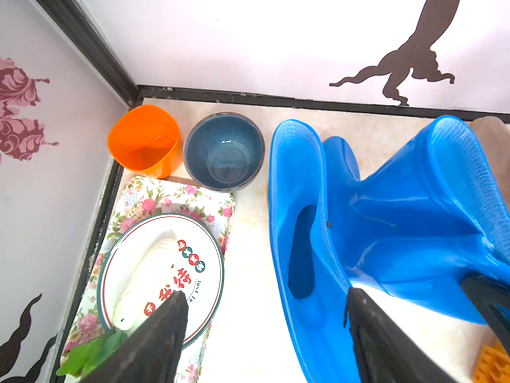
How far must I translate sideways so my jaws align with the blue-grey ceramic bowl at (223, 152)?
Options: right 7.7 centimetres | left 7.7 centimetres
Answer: left 7.7 centimetres
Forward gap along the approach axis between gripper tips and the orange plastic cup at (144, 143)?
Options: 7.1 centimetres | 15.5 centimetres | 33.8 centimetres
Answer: 33.8 centimetres
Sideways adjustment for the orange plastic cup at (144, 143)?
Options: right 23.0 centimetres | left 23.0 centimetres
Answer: left 23.0 centimetres
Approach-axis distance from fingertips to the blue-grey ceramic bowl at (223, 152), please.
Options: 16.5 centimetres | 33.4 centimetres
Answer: 33.4 centimetres
